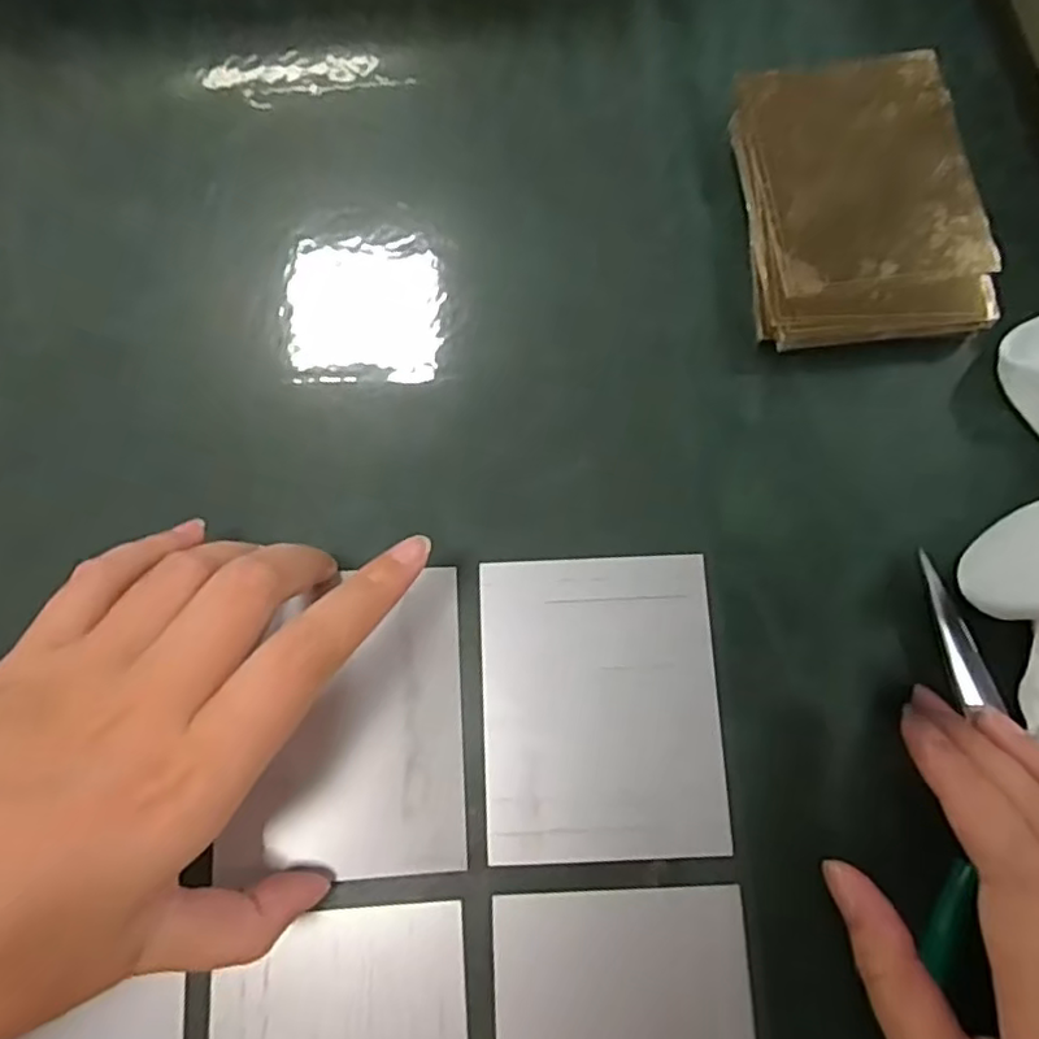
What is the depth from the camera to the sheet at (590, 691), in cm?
25.1
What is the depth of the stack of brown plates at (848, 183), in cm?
28.3
